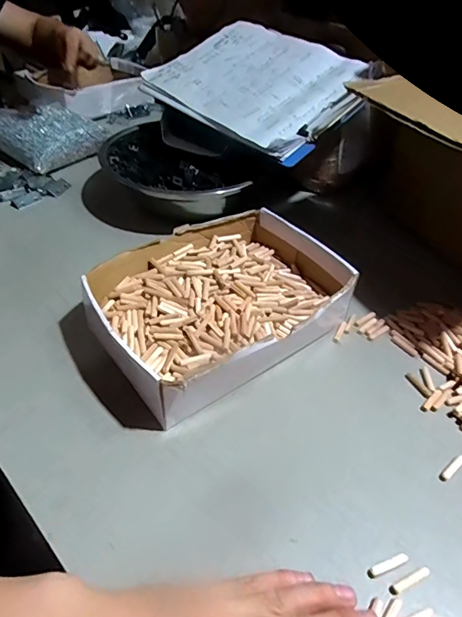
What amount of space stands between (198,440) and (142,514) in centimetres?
7.2

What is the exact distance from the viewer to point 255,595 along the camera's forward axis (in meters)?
0.276

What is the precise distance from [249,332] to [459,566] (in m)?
0.241

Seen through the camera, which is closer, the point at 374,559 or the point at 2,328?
the point at 374,559

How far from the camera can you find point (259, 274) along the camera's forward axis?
49.8cm

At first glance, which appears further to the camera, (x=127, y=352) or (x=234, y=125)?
(x=234, y=125)

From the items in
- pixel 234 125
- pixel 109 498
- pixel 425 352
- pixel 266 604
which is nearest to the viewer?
pixel 266 604

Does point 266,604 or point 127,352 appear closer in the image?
point 266,604

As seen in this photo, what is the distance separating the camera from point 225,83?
2.092ft

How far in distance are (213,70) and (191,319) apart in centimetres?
43.6

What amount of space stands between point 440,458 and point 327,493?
0.338 ft

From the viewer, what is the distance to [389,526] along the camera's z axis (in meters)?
0.335

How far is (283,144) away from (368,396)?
0.313 metres

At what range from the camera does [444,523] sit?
33.6 cm

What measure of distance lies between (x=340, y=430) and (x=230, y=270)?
20.3cm

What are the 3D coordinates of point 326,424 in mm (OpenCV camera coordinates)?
(85, 103, 397)

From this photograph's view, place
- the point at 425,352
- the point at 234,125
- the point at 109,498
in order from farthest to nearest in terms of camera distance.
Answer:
1. the point at 234,125
2. the point at 425,352
3. the point at 109,498

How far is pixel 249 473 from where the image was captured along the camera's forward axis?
35.8 cm

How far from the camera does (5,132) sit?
70.6 cm

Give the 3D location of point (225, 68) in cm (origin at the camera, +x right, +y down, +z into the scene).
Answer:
(-0.9, -36.1, 66.1)

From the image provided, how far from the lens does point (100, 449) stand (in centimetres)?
37.0

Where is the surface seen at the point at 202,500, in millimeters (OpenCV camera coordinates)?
(-22, 145, 339)

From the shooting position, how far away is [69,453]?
1.203 feet
